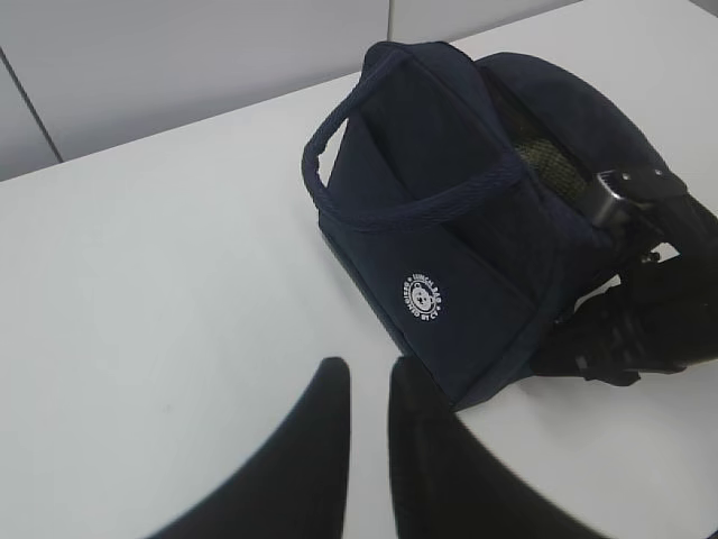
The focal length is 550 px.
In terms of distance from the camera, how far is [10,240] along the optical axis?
1.650 ft

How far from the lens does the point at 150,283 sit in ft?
1.563

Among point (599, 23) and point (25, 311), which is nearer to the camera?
point (25, 311)

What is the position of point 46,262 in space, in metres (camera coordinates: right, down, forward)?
(-0.274, 0.009, 0.489)

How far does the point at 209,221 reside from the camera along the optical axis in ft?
1.709

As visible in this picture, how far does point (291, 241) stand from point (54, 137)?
276 mm

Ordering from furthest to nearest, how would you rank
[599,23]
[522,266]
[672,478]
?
[599,23]
[672,478]
[522,266]

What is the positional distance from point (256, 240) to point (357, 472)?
0.225 metres

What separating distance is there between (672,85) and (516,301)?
519 mm

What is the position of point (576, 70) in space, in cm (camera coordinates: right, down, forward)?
(26.6, -22.2, 68.2)

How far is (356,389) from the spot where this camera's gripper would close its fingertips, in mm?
308

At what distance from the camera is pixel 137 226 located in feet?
1.692

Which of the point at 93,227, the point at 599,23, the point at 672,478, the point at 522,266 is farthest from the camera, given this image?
the point at 599,23

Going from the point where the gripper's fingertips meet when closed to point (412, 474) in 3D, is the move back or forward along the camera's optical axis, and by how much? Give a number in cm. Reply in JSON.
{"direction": "back", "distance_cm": 4.1}

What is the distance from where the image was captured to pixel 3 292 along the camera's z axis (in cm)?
46.8

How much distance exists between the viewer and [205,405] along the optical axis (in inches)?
16.17

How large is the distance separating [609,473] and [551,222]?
8.67 inches

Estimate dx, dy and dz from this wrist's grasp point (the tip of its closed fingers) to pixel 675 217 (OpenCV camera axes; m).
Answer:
(0.152, -0.048, 0.151)

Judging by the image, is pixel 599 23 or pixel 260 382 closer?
pixel 260 382

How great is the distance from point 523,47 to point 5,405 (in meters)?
0.674

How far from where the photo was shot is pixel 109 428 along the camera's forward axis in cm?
39.9

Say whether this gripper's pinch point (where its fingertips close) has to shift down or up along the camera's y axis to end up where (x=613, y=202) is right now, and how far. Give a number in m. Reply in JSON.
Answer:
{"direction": "up", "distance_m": 0.056}

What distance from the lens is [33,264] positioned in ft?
1.597

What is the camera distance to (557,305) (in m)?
0.286

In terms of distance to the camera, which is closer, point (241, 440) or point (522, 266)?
point (522, 266)

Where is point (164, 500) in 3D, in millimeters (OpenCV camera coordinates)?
(-130, 165, 371)

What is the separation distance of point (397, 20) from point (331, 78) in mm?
108
